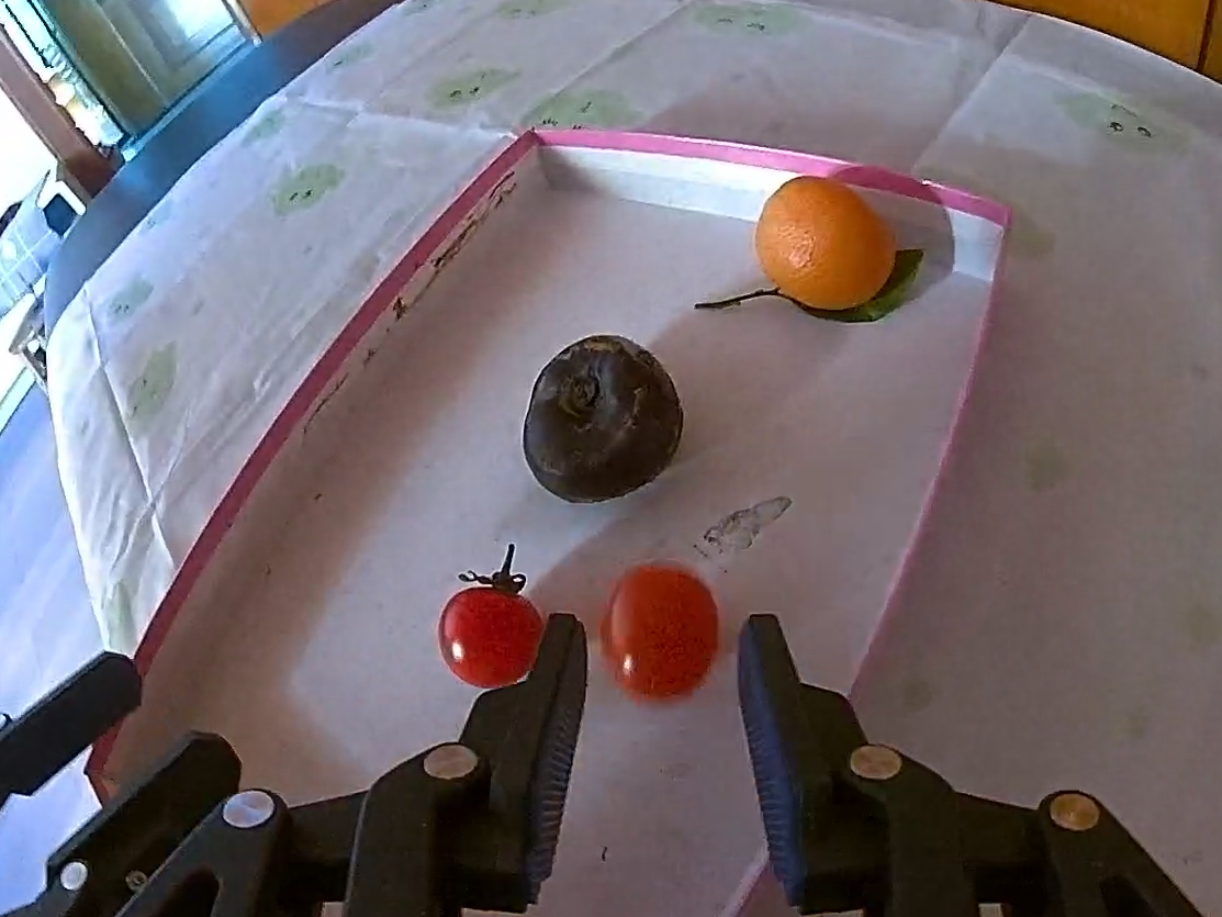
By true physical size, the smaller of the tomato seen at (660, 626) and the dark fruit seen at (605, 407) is the tomato.
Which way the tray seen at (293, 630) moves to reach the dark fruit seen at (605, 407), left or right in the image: right.
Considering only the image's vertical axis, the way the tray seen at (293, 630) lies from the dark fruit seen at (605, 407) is down.
